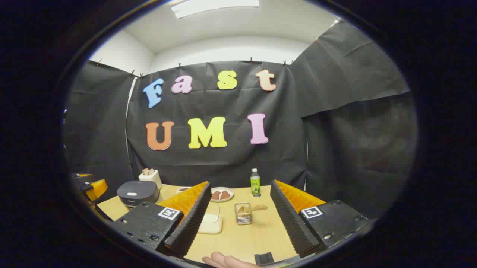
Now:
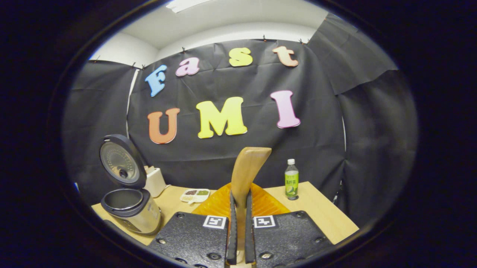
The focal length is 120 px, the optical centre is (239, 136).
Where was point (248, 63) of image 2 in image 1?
[232, 87]
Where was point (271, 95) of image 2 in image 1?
[248, 117]
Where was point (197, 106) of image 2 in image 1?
[188, 122]
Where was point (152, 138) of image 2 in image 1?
[150, 145]
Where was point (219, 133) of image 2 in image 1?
[205, 145]
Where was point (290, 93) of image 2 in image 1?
[263, 116]
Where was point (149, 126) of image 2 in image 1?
[147, 134]
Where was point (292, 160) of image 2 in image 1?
[255, 169]
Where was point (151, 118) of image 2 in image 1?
[149, 128]
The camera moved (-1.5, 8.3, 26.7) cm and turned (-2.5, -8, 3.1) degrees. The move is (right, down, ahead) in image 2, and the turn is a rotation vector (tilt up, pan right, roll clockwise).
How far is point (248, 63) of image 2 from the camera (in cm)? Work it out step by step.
In image 1: (232, 87)
Lens distortion: too large to triangulate
Depth by eye ≈ 86.8 cm
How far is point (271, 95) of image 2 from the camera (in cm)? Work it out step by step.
In image 1: (248, 117)
Lens distortion: too large to triangulate
Depth by eye ≈ 83.9 cm
